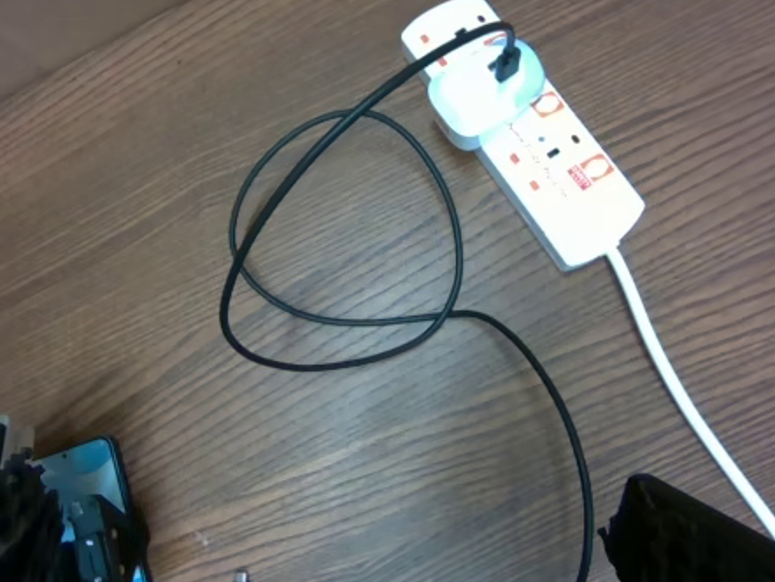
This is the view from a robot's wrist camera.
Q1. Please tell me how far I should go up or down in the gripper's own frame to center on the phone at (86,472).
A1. 20.4 cm down.

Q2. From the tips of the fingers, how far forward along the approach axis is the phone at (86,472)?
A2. 23.2 cm.

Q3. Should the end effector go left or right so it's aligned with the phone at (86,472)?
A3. Left.

